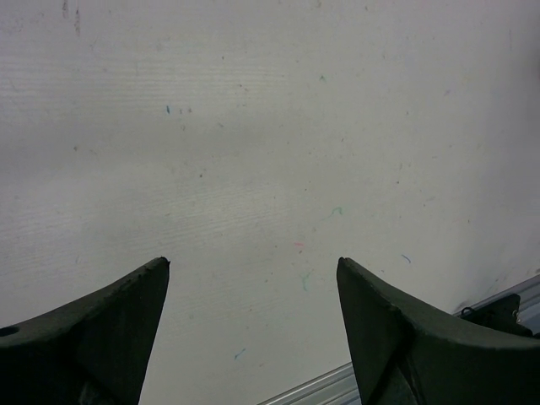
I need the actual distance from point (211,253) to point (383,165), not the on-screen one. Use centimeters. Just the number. 23.1
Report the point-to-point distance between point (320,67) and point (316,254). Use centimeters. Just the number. 20.6
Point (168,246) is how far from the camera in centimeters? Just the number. 30.6
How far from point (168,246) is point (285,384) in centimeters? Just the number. 24.5
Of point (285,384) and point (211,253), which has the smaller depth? point (211,253)
